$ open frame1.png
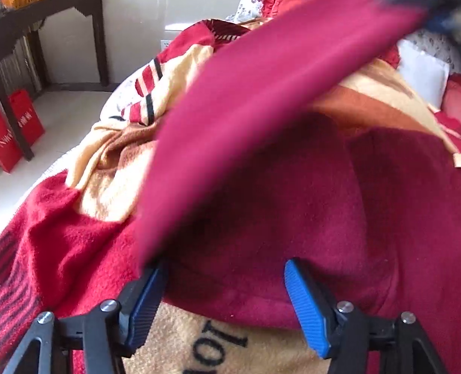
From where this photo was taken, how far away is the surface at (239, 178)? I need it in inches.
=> Roughly 4.8 in.
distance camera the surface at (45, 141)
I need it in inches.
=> About 39.6 in.
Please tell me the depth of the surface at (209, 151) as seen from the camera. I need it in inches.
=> About 3.5 in from the camera.
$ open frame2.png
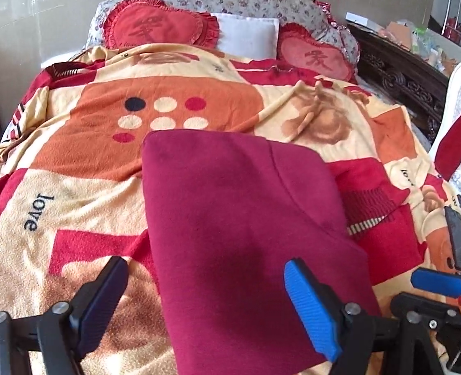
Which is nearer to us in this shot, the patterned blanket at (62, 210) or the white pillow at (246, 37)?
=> Going with the patterned blanket.
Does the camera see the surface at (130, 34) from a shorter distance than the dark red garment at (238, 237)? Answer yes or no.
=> No
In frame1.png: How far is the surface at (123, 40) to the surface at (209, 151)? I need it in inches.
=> Estimated: 61.1 in.
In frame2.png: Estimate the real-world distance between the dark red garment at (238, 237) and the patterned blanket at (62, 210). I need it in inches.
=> Around 7.8 in, point to point.
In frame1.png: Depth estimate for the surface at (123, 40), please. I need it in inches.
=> I'd estimate 44.8 in.
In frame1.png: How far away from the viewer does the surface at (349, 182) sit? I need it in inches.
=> 4.5 in.
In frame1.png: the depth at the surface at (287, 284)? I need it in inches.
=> That's 4.1 in.
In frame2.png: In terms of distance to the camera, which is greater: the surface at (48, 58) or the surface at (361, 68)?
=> The surface at (361, 68) is deeper.
